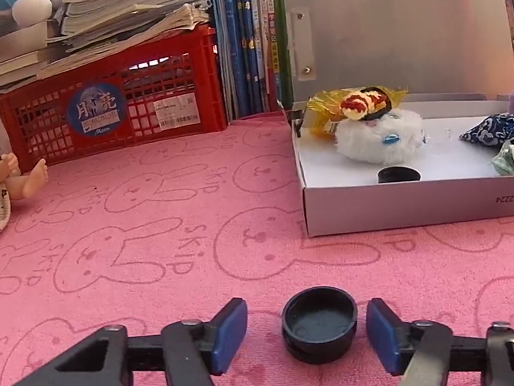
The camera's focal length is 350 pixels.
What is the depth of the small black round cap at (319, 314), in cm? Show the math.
Actual size ≈ 3.5 cm
Endpoints: (319, 286), (319, 364)
Size in the image = 364 - 286 = 78 px
Distance = focal length * actual size / size in the image = 350 * 3.5 / 78 = 15.7 cm
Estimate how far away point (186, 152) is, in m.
0.383
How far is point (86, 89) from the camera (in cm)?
39.3
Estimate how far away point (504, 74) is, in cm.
40.1
